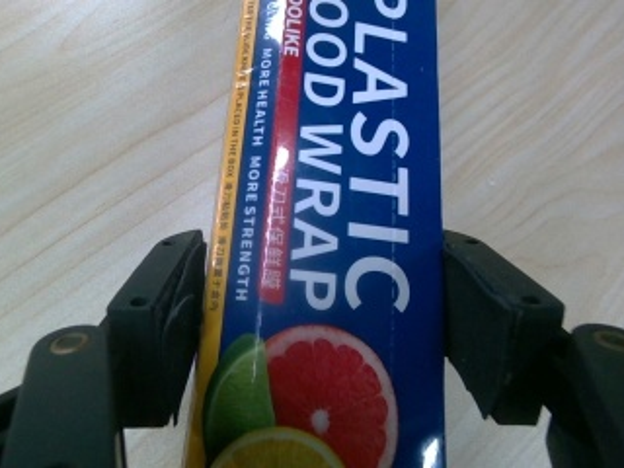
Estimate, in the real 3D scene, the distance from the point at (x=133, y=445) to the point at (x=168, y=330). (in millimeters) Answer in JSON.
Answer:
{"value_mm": 68}
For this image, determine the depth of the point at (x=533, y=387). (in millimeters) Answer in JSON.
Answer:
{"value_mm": 71}
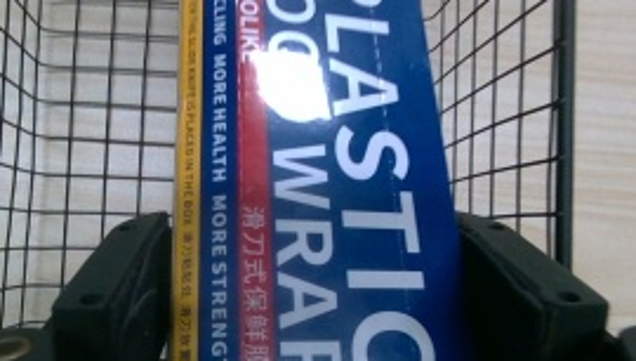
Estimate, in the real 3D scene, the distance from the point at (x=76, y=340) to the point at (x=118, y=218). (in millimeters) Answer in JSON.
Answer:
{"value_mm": 125}
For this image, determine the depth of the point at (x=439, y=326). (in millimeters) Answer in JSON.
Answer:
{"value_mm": 76}
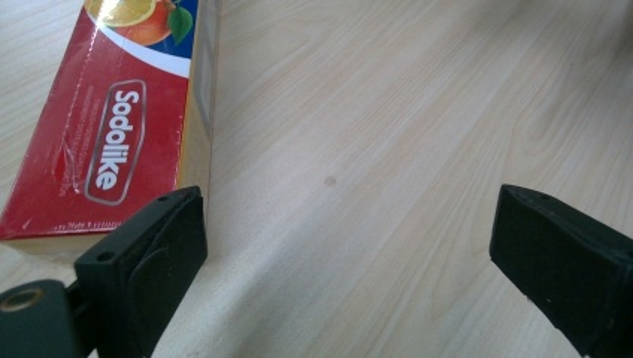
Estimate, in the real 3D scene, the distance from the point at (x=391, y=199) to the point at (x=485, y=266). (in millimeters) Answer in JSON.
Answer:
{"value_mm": 58}
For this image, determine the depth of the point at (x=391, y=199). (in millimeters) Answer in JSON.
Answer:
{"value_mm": 177}
